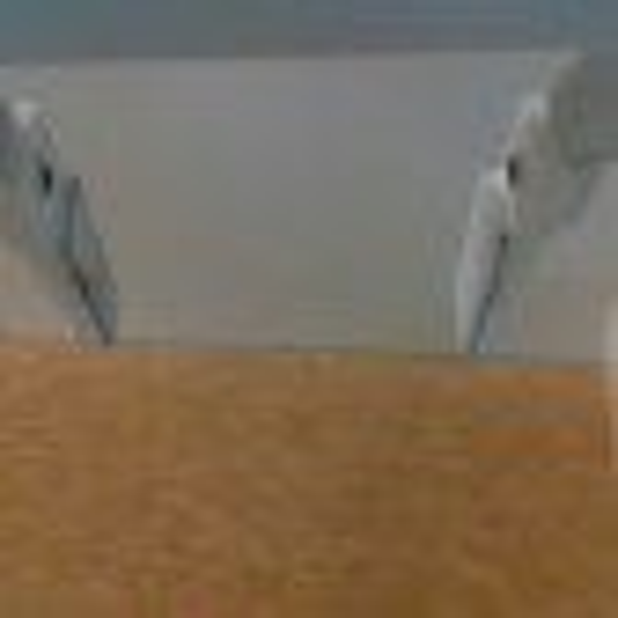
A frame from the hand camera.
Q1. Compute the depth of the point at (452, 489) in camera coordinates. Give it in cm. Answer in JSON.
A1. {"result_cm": 37.7}

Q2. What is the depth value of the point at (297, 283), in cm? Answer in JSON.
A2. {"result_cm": 44.4}

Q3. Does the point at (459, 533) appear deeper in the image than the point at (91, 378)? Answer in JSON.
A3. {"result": false}

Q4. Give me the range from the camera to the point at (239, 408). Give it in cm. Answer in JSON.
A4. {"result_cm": 43.6}

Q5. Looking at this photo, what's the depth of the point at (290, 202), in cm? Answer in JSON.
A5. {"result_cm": 41.3}

